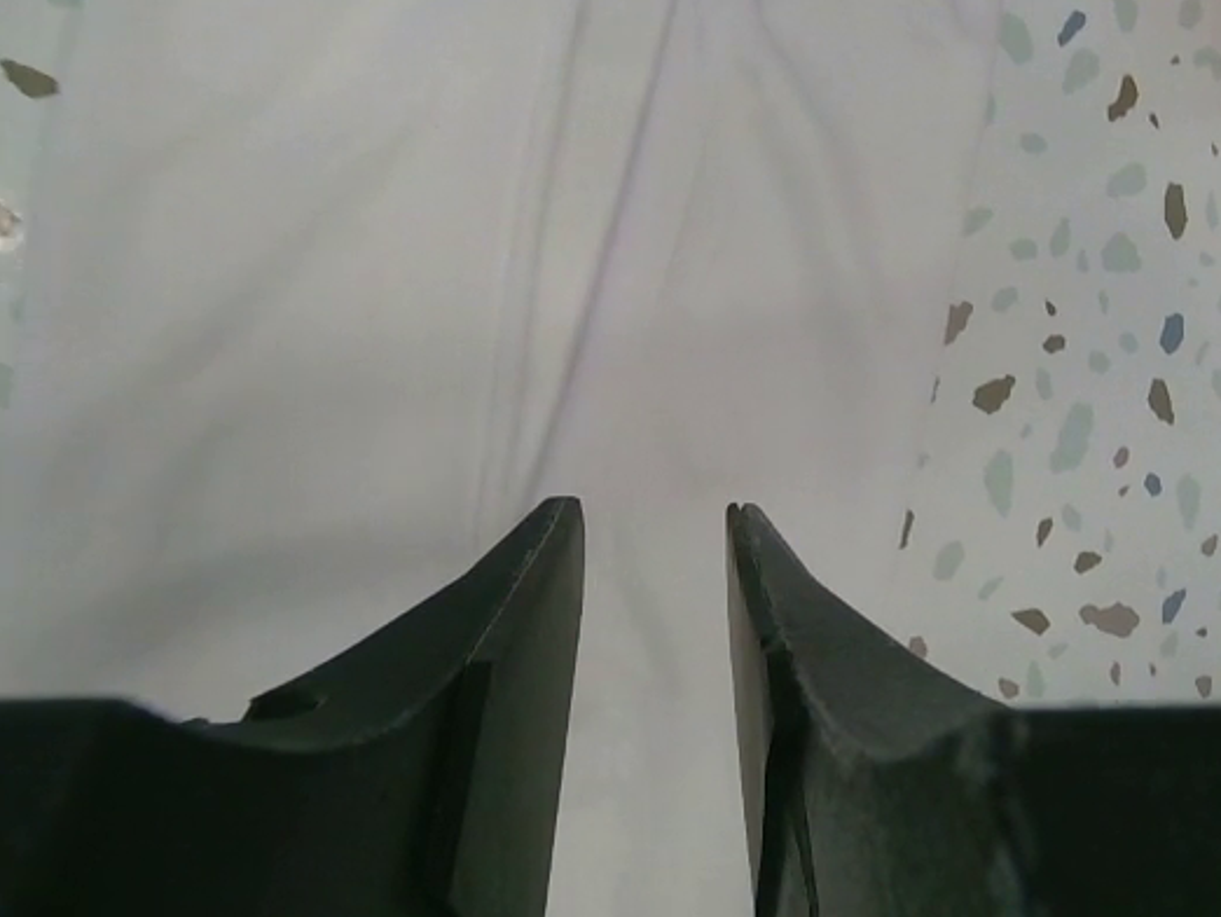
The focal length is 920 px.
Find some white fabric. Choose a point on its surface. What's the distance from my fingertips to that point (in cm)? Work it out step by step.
Where the fingertips would meet: at (652, 521), depth ≈ 14.8 cm
White fabric: at (487, 176), depth ≈ 22.8 cm
Forward = object depth - fingertip depth = 22.8 - 14.8 = 8.0 cm
Right of the fingertips ≈ -4.6 cm
Down from the fingertips ≈ -7.3 cm
Total distance = √(forward² + right² + down²) = √(8.0² + (-4.6)² + (-7.3)²) = 11.8 cm
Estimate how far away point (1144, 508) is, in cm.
33.7
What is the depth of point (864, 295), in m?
0.28
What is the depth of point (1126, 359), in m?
0.33
